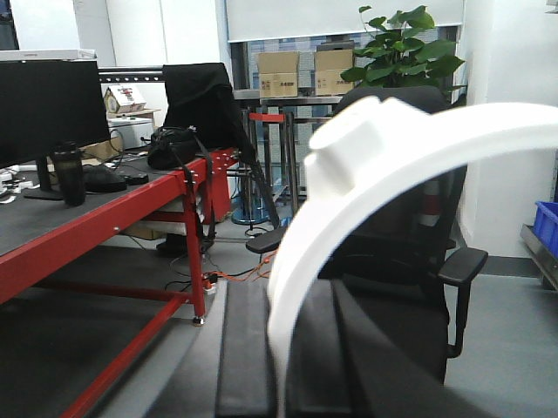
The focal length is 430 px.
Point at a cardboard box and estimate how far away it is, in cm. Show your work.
Location: (277, 67)
Endpoints: (278, 52), (278, 97)
Apparent size = 97 − 52 = 45 px
Actual size ≈ 29.0 cm
Depth = focal length × actual size / apparent size = 430 × 29.0 / 45 = 277.1 cm
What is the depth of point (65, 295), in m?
2.435
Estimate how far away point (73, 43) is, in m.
3.081
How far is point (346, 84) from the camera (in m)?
2.823
